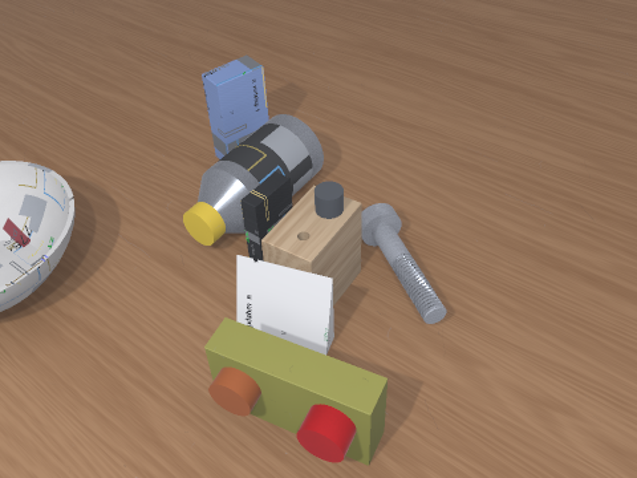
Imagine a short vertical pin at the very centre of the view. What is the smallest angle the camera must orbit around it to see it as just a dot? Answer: Around 45 deg
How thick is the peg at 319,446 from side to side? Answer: Around 1 inch
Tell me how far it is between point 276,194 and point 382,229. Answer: Around 3 inches
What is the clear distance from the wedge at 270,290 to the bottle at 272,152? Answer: Around 2 inches
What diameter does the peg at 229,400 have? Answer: Around 1 inch
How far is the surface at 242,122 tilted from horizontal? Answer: Around 90 deg
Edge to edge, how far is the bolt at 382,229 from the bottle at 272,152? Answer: Around 2 inches
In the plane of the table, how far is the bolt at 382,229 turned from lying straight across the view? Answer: Around 70 deg
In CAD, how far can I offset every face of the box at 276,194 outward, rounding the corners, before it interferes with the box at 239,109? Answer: Around 4 inches
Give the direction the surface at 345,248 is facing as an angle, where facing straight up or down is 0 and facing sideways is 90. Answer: Around 90 deg
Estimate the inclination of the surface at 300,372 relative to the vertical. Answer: Around 90 deg
